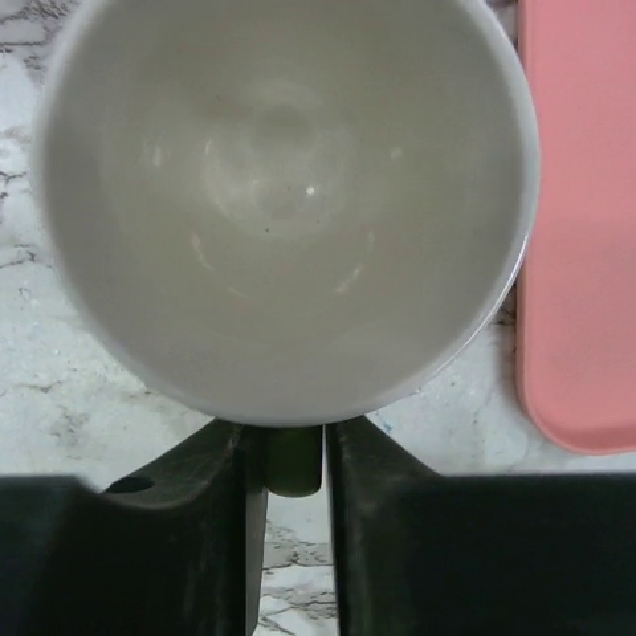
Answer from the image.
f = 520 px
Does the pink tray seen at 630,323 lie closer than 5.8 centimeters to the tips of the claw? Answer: No
